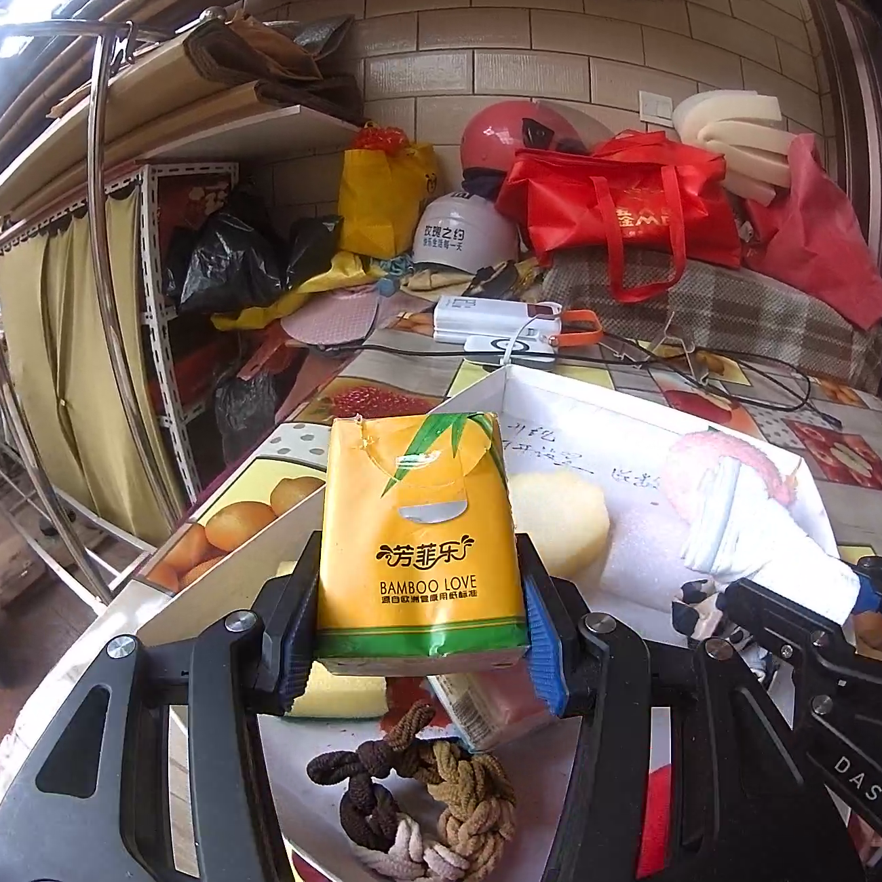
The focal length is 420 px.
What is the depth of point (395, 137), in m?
0.619
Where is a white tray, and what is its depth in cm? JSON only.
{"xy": [560, 387], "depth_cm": 28.8}
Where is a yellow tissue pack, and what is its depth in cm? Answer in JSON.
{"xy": [420, 543], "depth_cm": 9.9}
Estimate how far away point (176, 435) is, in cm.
84.1
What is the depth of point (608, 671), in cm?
6.2
